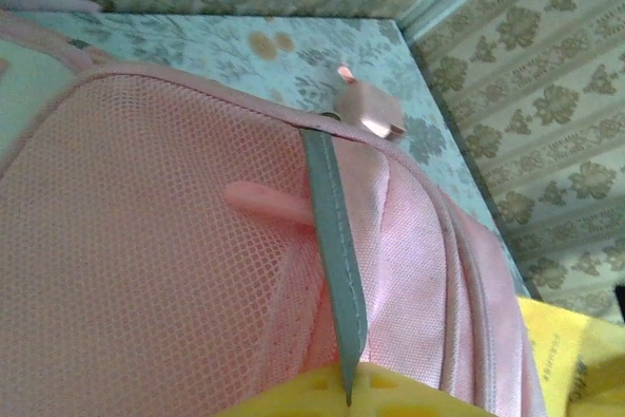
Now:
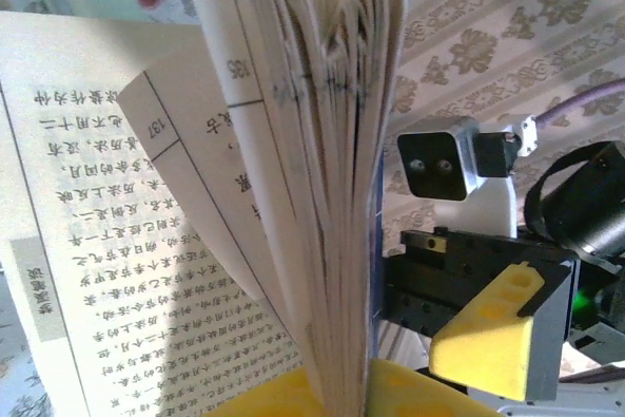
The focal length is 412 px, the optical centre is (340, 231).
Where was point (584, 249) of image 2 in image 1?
out of view
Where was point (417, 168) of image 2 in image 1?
moved
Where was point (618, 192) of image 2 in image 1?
moved
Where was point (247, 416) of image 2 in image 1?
on the gripper
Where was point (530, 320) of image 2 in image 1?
out of view
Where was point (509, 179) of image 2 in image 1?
moved
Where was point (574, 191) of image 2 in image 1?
moved
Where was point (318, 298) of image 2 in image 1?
moved
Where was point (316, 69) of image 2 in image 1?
out of view
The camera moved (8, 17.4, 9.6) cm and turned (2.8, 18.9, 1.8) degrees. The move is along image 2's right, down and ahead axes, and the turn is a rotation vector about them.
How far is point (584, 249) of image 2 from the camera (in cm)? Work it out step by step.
In image 1: out of view, so can't triangulate
Depth by eye ≈ 25.0 cm
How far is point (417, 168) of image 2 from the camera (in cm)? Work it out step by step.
In image 1: it moved, so can't triangulate
Depth by eye ≈ 23.6 cm
